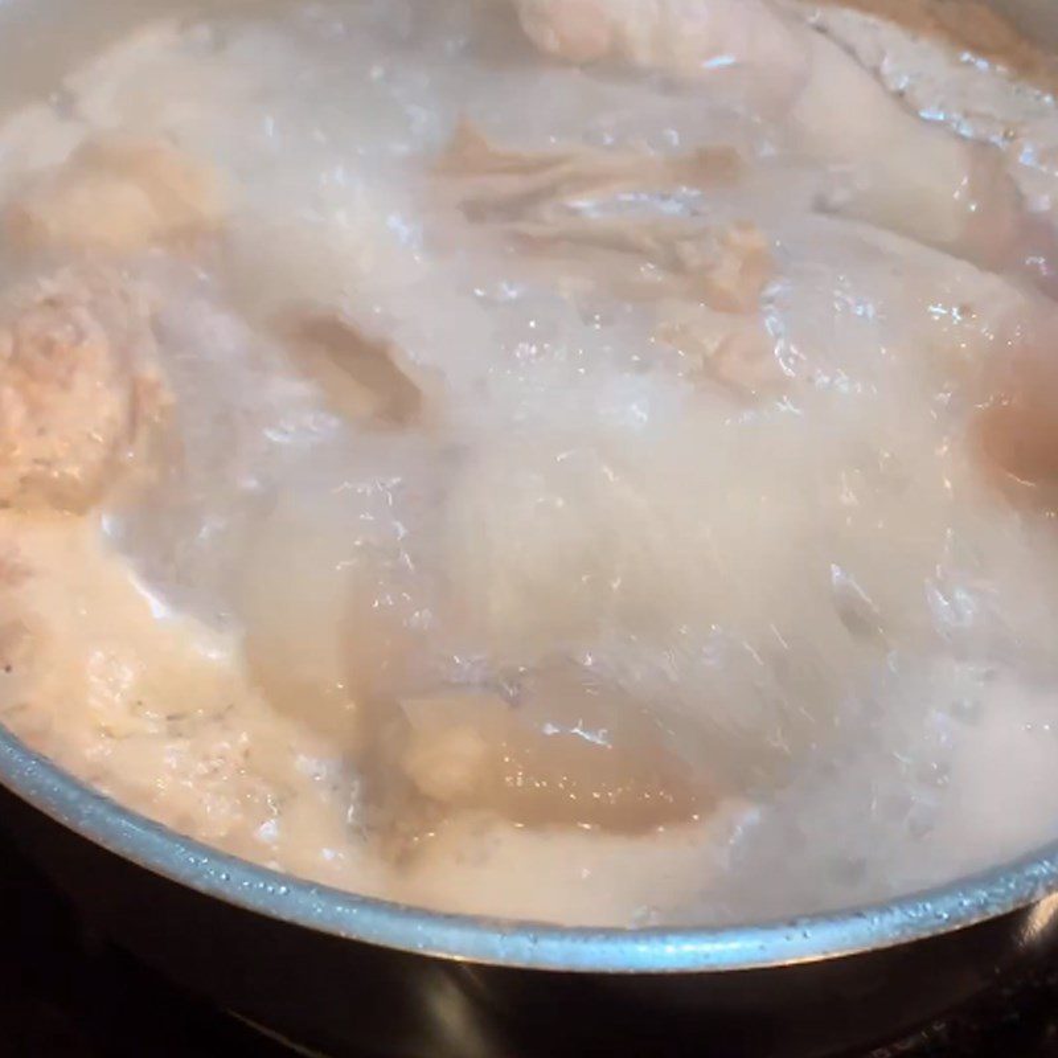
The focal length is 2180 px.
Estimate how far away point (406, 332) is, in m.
0.545
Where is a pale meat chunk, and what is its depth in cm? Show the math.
Location: (552, 758)
Edge pixels: (409, 737), (716, 795)
Size in the image = sqrt((716 - 409)^2 + (795 - 737)^2) = 312 px
Real size ≈ 6.5 cm
Distance from the camera = focal length * real size / size in the image = 2180 * 6.5 / 312 = 45.4 cm
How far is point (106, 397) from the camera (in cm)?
49.8
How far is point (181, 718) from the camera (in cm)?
46.8
